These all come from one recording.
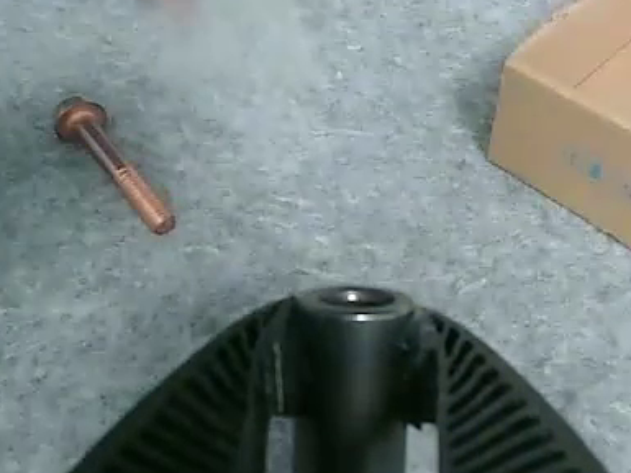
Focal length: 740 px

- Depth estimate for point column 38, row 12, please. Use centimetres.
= 37.5
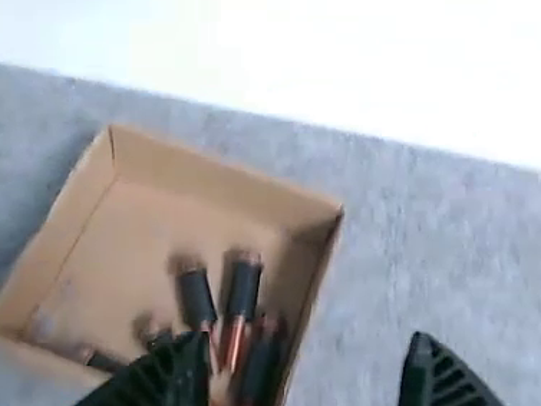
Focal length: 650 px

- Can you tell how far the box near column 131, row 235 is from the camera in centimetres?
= 41.1
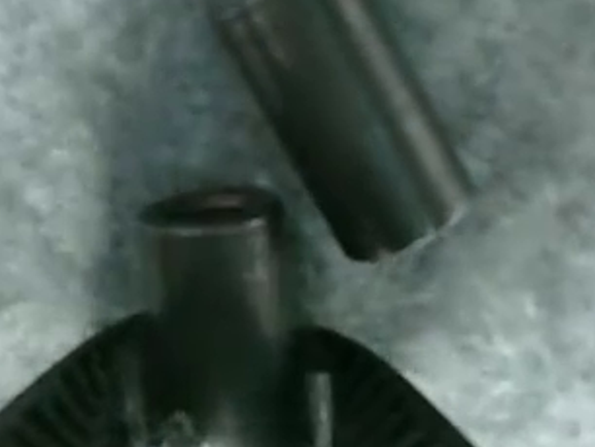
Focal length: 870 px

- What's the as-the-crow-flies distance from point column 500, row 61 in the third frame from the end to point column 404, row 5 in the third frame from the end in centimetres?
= 6.5
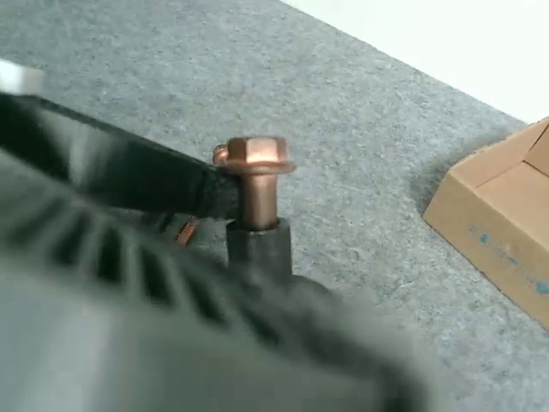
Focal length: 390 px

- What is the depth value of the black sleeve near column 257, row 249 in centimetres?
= 10.9
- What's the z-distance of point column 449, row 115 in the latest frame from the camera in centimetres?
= 42.3
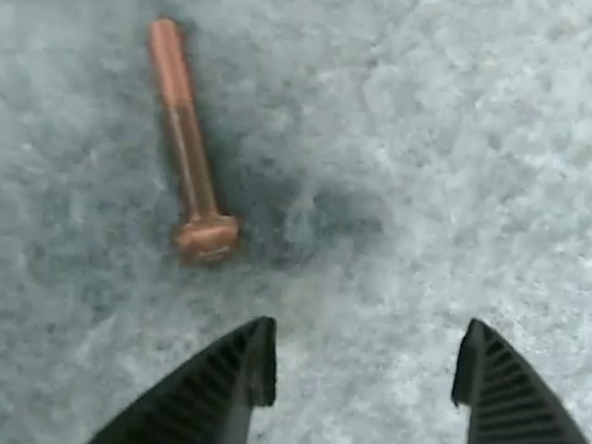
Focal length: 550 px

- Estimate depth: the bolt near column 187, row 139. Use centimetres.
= 15.7
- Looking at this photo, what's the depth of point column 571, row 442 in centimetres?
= 8.5
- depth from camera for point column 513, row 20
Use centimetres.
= 16.8
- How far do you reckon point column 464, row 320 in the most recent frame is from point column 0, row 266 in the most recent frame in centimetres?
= 12.8
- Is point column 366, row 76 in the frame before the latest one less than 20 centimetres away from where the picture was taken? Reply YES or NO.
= NO
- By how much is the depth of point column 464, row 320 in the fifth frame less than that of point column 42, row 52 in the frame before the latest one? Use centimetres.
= 25.8
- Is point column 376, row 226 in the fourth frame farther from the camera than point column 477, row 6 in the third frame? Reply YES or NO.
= YES
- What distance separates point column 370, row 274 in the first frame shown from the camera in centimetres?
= 26.3
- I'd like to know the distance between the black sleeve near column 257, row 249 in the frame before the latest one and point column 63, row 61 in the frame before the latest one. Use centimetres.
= 40.9
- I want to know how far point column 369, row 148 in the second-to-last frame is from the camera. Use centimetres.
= 36.3
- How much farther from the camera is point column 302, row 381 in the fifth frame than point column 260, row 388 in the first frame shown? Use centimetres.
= 4.9
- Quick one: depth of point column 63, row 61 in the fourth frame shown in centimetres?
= 40.8
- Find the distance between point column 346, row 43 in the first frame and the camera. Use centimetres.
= 35.6
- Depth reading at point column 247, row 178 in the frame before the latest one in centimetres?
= 10.7
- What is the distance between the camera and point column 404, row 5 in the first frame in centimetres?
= 37.8
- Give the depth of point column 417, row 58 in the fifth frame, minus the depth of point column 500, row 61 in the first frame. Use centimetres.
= -18.0
